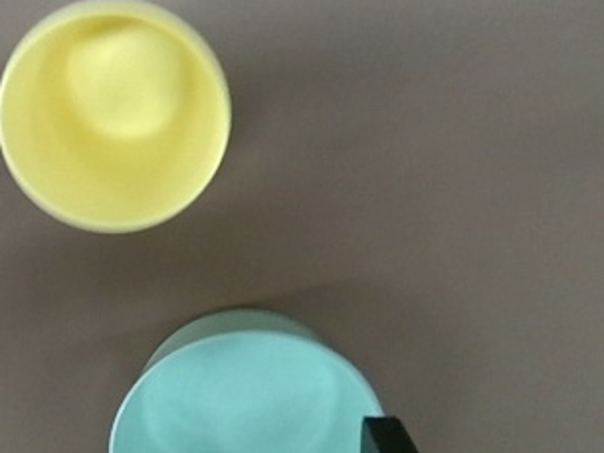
**Question:** How far into the scene is the bowl near (244,444), counting from the camera (inches)?
**Answer:** ~15.6 inches

**Question:** What is the distance between the camera and the surface at (309,50) (inches)?
**Answer:** ~13.0 inches

